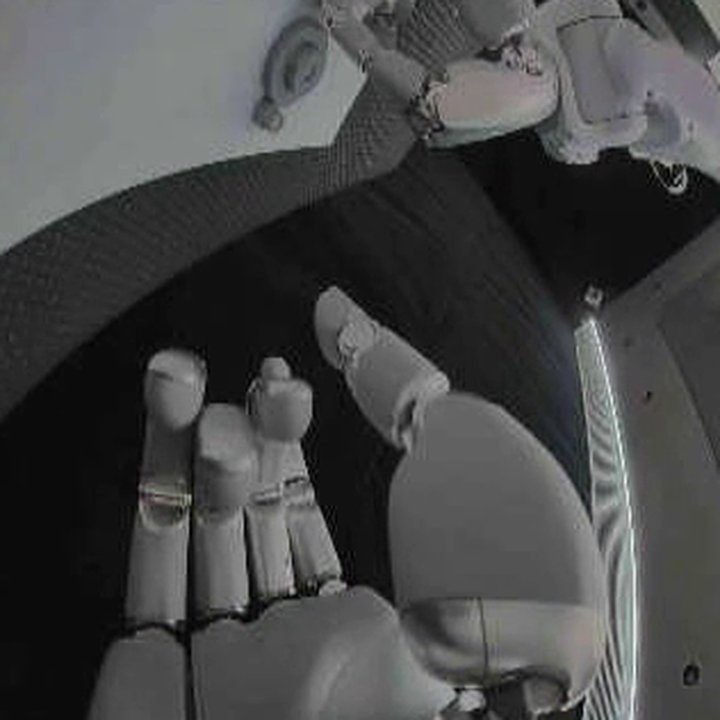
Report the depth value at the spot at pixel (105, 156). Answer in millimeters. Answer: Roughly 124 mm.
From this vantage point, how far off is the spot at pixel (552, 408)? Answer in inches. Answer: Roughly 63.0 in.
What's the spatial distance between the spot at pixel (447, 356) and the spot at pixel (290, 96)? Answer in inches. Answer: Roughly 45.4 in.
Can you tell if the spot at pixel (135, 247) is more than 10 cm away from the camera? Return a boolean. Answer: True
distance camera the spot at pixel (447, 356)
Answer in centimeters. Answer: Roughly 127.6 cm.
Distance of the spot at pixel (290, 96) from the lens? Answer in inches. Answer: Roughly 8.4 in.
